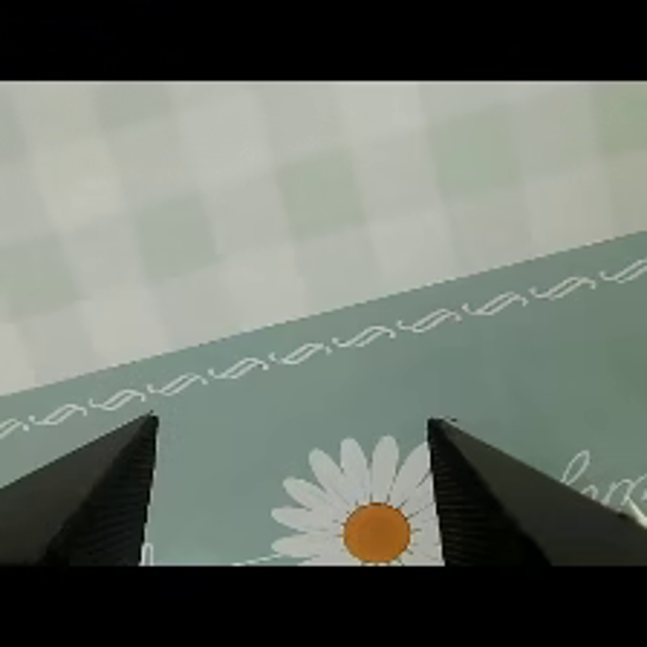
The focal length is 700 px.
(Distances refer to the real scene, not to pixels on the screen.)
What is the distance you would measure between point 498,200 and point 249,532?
222 millimetres

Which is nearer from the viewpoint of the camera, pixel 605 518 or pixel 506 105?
pixel 605 518

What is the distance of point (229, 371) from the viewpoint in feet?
1.208

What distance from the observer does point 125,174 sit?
0.349 meters

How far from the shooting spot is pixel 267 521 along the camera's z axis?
1.265 feet

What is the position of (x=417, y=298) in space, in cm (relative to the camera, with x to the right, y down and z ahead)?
(5.9, -1.8, 35.4)

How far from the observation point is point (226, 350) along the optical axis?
0.366 m

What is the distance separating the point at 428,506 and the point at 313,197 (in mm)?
177

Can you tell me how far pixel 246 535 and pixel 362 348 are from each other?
126 mm

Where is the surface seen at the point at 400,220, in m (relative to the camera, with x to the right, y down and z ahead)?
(0.049, -0.057, 0.347)

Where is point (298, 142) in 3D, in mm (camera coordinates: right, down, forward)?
(-1, -94, 341)

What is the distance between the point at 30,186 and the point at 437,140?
8.08 inches

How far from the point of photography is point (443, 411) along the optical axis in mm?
366

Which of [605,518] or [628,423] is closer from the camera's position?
[605,518]

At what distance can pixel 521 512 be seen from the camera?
0.272 feet

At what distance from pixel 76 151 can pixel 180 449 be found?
0.165m

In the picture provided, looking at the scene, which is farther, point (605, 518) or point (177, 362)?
point (177, 362)

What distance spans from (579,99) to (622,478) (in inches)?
7.68

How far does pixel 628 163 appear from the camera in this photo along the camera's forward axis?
33.4cm

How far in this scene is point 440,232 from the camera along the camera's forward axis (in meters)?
0.347

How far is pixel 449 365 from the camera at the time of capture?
0.360 meters
